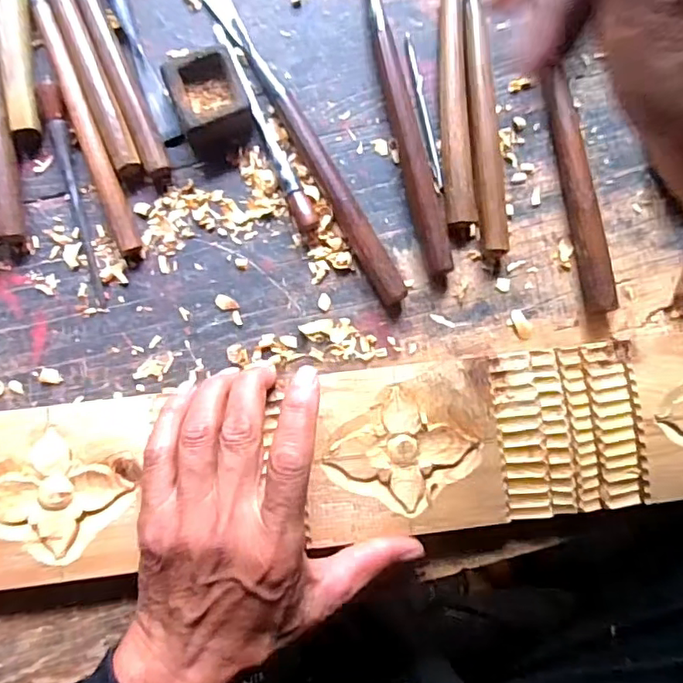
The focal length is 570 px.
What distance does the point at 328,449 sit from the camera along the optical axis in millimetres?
338

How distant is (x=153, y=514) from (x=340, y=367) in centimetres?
14.2

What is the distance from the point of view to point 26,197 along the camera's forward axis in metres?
0.361

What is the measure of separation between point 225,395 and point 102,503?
0.096 metres

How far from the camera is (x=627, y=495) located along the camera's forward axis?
361 mm

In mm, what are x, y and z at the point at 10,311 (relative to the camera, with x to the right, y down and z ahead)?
(-213, -20, 358)

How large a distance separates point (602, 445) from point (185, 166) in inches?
12.41

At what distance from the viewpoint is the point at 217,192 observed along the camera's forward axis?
1.218 feet

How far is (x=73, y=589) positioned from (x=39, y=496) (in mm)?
68

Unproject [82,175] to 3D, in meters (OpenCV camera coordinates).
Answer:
(-0.171, -0.110, 0.366)

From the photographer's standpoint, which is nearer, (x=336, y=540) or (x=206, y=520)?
(x=206, y=520)

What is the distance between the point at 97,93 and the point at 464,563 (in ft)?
1.250

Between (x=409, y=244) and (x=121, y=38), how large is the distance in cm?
23.2

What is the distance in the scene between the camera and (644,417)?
35.5 cm

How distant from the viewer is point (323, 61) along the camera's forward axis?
0.380 m

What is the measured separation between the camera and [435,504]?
345mm

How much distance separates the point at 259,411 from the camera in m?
0.314

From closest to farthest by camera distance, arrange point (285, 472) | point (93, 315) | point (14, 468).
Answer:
point (285, 472) < point (14, 468) < point (93, 315)

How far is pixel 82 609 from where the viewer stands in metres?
0.354

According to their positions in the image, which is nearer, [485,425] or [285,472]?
[285,472]

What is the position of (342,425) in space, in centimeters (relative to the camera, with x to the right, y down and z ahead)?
(-0.1, 4.8, 34.1)

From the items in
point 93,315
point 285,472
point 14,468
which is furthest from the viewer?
point 93,315

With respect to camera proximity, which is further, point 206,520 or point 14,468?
point 14,468
